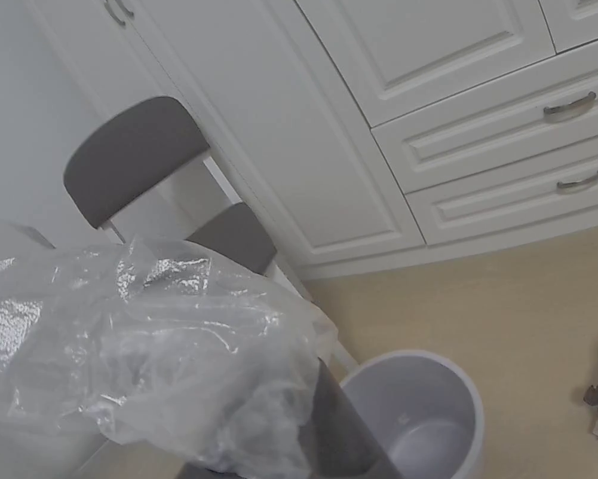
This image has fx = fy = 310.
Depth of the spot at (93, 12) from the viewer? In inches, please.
24.3 in.
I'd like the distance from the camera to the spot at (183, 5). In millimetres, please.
554 mm.
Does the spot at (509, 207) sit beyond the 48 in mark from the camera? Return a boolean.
False
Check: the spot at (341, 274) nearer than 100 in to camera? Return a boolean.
True
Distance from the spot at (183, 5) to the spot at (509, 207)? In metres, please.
0.892 m.
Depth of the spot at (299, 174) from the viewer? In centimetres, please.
79.2 cm.
